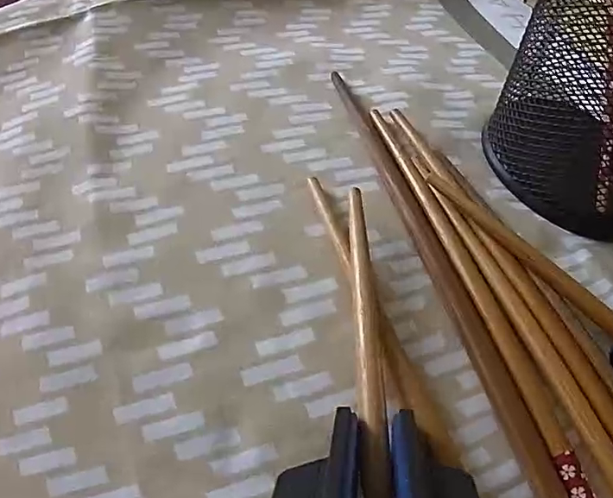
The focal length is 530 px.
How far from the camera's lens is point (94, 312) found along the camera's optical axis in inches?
5.53

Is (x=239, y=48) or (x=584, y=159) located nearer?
(x=584, y=159)

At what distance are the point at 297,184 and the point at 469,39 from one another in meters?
0.152

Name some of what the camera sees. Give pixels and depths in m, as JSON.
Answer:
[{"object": "loose chopsticks", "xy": [480, 286], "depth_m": 0.152}]

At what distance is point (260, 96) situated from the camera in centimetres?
20.9

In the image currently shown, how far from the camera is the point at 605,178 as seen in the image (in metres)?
0.160

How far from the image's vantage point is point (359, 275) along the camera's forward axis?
5.89 inches

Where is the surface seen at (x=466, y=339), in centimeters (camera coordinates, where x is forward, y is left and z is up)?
(14.2, -4.4, -2.5)

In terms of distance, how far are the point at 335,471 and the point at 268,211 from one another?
0.095 m

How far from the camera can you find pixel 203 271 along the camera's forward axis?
153 mm

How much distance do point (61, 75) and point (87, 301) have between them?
0.118 meters

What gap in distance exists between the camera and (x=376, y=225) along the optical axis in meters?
0.170

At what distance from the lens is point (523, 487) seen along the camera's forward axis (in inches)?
4.58

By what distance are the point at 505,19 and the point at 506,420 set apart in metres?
0.249

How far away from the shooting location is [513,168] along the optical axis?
18.5 centimetres

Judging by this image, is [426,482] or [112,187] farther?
[112,187]

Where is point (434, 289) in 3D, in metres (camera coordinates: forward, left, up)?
(0.155, -0.038, -0.012)

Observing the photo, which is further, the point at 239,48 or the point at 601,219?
the point at 239,48
